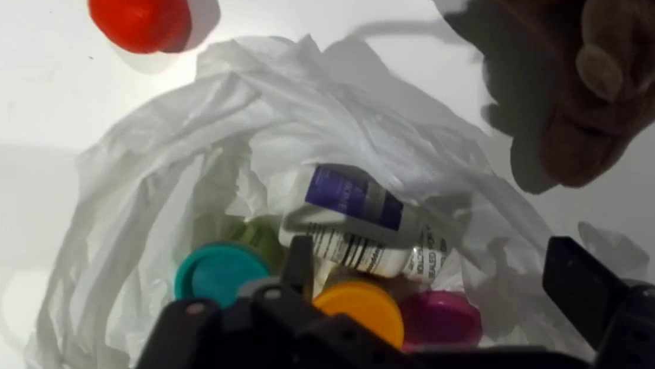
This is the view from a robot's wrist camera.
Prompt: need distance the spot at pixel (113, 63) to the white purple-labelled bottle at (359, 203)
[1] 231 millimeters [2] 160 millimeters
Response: 2

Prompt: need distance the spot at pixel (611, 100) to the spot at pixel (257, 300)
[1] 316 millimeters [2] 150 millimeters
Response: 2

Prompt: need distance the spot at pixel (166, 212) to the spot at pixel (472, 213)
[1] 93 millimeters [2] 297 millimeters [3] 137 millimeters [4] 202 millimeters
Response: 3

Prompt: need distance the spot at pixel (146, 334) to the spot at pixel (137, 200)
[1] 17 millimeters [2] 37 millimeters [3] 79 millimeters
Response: 3

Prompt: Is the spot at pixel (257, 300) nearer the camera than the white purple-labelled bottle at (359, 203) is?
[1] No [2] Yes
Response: 2

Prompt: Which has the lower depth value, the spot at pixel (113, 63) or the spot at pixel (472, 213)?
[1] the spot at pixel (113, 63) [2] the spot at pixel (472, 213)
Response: 2

